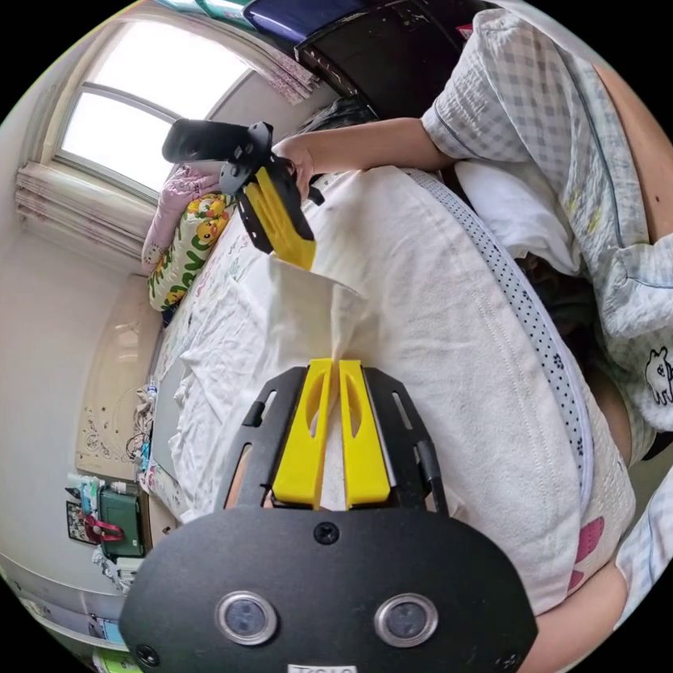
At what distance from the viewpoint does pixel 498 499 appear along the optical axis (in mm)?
125

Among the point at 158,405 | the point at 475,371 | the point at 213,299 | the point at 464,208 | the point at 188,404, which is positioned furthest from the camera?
the point at 158,405

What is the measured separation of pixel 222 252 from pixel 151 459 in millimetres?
1684

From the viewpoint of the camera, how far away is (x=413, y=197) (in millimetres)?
307

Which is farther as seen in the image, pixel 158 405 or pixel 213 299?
pixel 158 405

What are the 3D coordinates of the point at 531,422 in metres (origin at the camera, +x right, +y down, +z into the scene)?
(0.160, 0.066, 0.136)

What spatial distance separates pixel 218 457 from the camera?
43.5 centimetres

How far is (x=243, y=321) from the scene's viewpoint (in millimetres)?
532

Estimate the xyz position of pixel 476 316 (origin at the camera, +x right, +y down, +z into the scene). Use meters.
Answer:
(0.139, -0.022, 0.200)

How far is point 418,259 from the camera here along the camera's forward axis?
264mm

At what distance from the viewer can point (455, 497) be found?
146 millimetres

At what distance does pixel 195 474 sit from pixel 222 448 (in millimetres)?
216

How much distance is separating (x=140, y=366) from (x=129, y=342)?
1.141 feet

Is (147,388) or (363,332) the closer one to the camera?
(363,332)

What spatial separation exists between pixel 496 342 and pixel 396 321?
4.34 inches

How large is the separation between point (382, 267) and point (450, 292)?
100 mm

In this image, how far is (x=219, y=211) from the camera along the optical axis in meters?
1.629

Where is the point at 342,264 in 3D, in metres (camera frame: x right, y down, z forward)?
(0.010, -0.113, 0.348)

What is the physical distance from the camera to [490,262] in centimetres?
21.8

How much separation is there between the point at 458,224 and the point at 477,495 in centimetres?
30.1

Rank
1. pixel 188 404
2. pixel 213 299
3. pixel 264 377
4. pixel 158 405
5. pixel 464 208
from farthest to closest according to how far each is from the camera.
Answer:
pixel 158 405 > pixel 213 299 > pixel 188 404 > pixel 264 377 > pixel 464 208

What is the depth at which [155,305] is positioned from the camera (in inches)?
79.74

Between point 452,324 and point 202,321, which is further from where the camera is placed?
point 202,321
